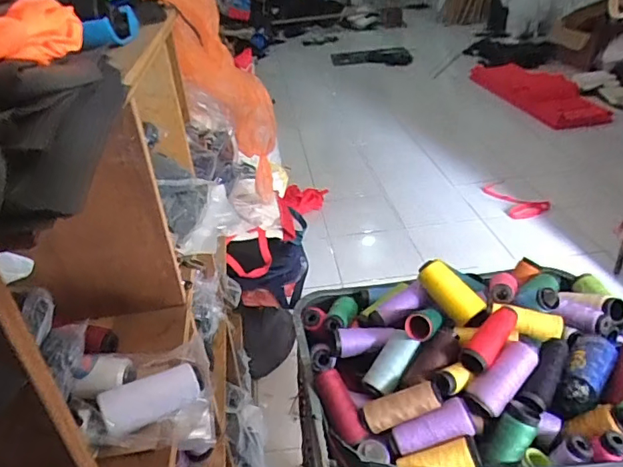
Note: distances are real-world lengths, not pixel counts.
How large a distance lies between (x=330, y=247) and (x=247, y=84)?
4.806 ft

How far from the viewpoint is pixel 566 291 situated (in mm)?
889

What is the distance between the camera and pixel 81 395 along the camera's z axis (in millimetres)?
539

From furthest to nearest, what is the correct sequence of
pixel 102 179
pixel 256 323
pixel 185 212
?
1. pixel 256 323
2. pixel 185 212
3. pixel 102 179

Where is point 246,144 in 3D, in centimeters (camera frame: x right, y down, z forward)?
(-19.0, -25.9, 144.6)

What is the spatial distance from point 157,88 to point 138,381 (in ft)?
1.704

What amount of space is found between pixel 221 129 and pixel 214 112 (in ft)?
0.209

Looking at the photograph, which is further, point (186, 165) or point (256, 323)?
point (256, 323)

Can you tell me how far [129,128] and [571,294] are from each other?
753 mm

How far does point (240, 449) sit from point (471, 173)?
222.0cm

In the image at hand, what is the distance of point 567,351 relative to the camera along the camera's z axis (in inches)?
29.07

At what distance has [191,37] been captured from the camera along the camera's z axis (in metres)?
1.107

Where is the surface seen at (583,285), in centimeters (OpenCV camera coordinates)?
(46.3, 8.8, 88.2)

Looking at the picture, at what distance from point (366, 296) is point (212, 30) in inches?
28.02

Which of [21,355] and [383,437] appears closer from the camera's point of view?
[21,355]

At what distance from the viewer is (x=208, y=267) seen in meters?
1.035

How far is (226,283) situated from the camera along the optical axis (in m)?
1.138

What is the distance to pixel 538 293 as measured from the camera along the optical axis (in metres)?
0.801

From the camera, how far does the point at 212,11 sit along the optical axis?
1.129 meters

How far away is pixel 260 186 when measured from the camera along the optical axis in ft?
5.223

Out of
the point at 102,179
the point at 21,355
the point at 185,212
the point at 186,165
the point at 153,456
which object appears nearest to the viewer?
the point at 21,355

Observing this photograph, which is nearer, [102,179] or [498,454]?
[102,179]

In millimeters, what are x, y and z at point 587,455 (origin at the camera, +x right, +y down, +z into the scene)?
(357, 288, 668)
